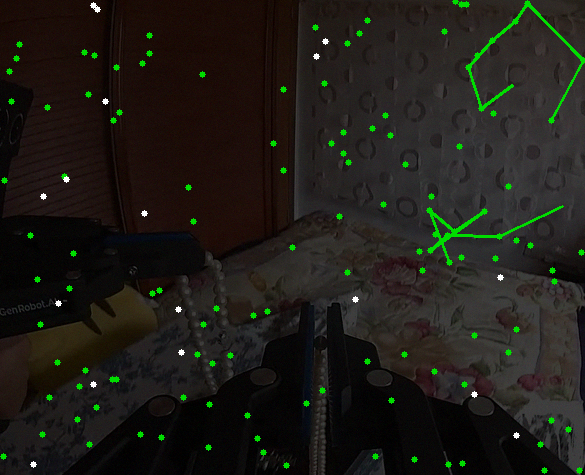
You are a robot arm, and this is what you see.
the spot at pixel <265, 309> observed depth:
1.0 m
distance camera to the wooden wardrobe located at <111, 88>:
0.8 m
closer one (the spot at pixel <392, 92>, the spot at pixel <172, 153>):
the spot at pixel <172, 153>
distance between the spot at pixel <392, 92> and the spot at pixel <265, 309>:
1.6 m
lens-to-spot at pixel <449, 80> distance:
1.6 m
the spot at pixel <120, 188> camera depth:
0.9 m
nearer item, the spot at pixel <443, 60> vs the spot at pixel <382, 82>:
the spot at pixel <443, 60>
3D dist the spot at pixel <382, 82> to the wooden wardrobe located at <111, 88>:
1.7 m
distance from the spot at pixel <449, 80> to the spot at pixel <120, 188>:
1.8 m
